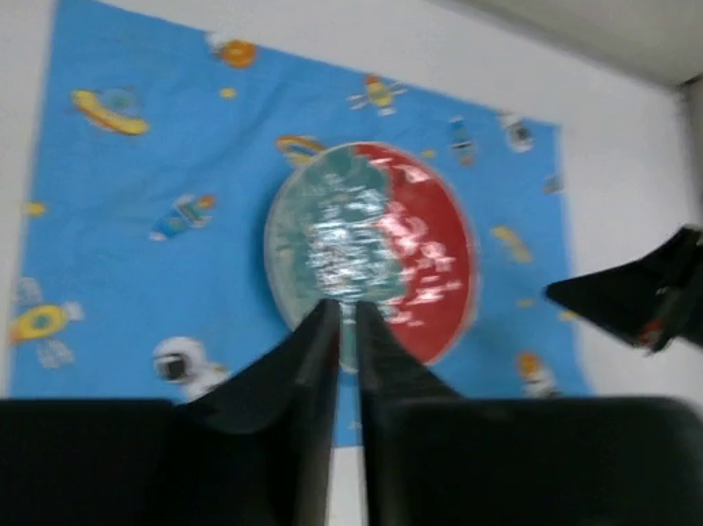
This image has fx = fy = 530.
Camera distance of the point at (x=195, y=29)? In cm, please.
It's about 46.1 cm away.

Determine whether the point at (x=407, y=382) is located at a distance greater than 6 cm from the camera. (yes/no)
yes

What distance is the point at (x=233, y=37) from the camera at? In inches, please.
Estimated at 18.7 in.

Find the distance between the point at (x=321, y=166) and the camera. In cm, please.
Approximately 46.9 cm.

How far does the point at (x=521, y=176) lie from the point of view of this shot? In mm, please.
I'd estimate 611 mm.

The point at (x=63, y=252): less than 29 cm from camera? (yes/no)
no

